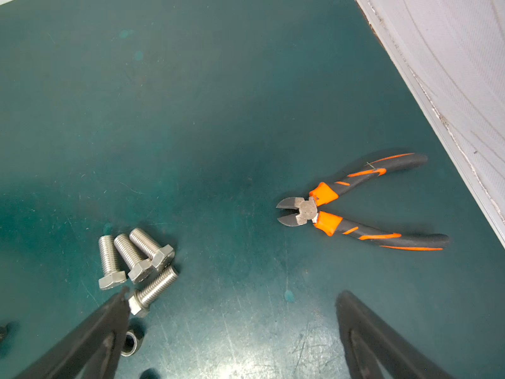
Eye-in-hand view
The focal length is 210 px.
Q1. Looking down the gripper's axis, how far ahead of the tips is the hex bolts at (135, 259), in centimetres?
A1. I'd say 10.6 centimetres.

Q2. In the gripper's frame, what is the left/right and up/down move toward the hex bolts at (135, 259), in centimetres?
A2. It's 9.9 centimetres to the left and 8.0 centimetres down in the gripper's frame.

